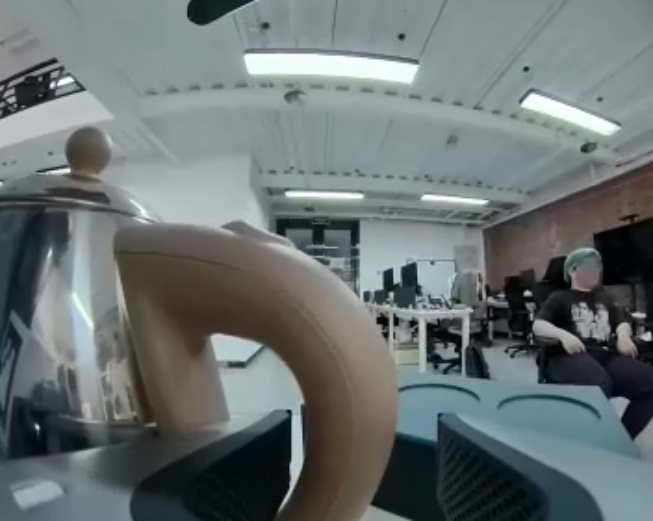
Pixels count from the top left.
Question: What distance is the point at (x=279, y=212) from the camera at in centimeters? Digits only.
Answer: 499

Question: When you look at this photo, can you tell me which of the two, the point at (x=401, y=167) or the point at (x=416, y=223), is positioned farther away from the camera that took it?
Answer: point at (x=416, y=223)

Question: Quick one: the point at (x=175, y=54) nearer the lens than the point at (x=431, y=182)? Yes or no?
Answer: Yes.

